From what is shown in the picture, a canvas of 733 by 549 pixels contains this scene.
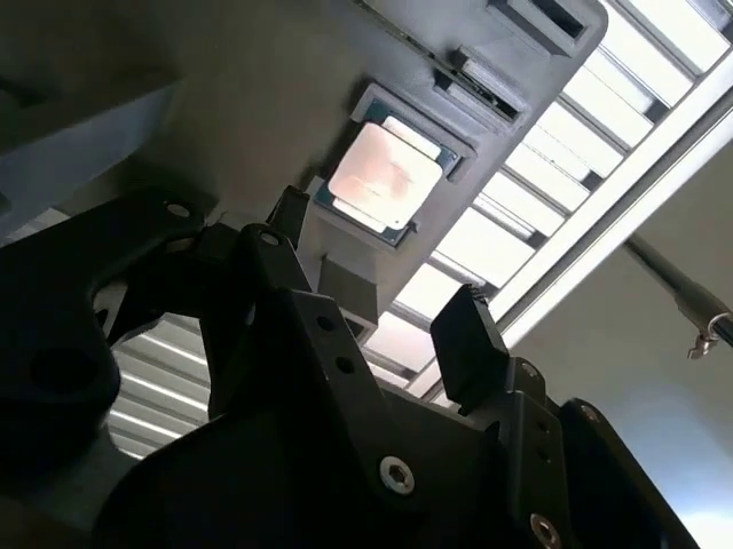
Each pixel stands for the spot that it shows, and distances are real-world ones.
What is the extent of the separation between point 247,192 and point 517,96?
13.0 centimetres

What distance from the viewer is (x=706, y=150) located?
0.722 ft

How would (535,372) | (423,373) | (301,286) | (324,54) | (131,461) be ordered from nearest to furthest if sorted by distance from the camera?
(131,461) < (301,286) < (535,372) < (324,54) < (423,373)

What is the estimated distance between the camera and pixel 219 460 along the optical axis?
0.063m

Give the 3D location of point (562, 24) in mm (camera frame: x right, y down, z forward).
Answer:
(75, -95, 170)

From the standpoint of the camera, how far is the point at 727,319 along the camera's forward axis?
0.373 m

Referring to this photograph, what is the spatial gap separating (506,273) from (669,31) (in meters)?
0.134

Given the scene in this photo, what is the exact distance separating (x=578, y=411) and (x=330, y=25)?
17.0 centimetres

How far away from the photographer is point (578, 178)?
0.752ft

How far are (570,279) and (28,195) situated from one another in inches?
9.92

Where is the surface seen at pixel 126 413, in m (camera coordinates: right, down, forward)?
(-0.168, 0.098, 0.315)

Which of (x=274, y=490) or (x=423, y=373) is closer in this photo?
(x=274, y=490)

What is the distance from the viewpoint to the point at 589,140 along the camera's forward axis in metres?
0.219

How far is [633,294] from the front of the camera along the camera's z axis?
1.742ft

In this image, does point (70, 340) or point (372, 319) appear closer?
point (70, 340)

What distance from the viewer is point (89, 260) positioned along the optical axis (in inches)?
3.00

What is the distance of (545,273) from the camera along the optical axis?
0.263 m

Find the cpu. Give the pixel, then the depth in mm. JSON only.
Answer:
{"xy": [384, 181], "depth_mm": 206}
